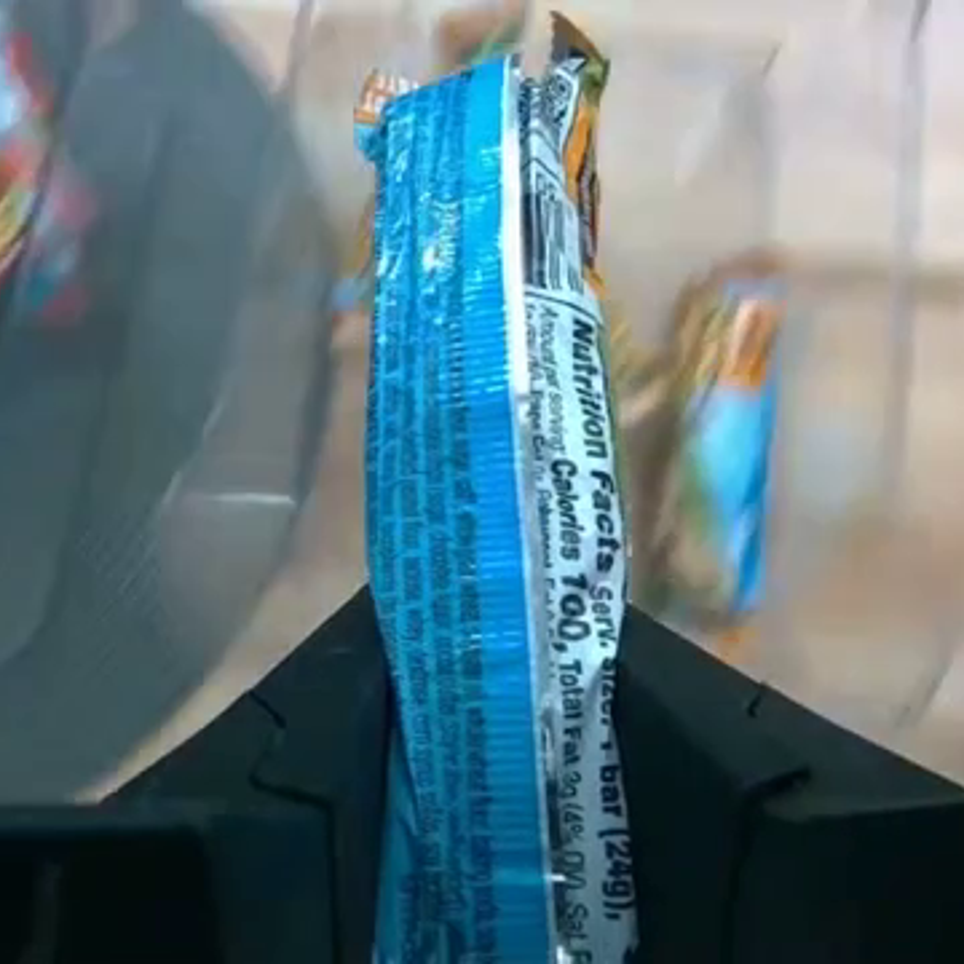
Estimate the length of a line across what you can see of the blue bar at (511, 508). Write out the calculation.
Actual size ≈ 2.5 cm
Edge pixels: (367, 511), (619, 507)
Apparent size = √((619 - 367)² + (511 - 507)²) = 252 px
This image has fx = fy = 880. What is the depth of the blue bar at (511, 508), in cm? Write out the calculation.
Distance from the camera = focal length · actual size / apparent size = 880 · 2.5 / 252 = 8.7 cm
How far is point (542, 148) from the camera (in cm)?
9.6
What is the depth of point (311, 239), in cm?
31.6
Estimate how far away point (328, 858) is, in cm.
6.1
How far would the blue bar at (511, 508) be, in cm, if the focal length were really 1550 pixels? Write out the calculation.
Distance from the camera = focal length · actual size / apparent size = 1550 · 2.5 / 252 = 15.4 cm
